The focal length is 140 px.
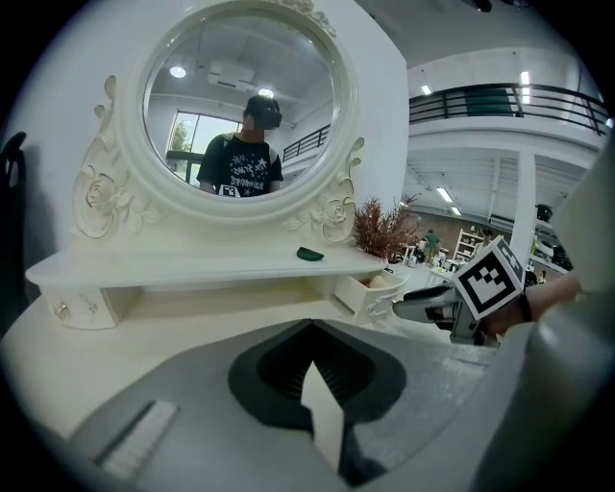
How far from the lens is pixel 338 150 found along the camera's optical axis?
1.017 feet

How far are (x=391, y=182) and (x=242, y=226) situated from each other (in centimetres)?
56.5

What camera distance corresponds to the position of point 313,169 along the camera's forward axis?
0.30m

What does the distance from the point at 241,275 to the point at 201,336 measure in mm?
108

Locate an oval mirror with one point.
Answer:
[241, 102]

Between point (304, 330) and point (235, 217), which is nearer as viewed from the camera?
point (304, 330)

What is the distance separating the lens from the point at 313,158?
12.48 inches

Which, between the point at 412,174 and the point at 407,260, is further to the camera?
the point at 407,260

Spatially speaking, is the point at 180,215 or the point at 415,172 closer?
the point at 180,215

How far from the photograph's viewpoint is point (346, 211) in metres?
0.39

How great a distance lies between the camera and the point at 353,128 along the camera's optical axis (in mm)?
310

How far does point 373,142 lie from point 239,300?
0.58 meters

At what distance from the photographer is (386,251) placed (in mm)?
389

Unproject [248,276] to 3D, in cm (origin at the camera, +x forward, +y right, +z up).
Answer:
(18.6, -8.2, -4.1)

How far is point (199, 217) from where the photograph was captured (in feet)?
0.69

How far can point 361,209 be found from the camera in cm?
39.6

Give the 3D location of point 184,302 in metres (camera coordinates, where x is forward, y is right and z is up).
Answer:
(0.202, -0.221, -0.099)

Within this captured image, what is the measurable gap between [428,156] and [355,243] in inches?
110.78
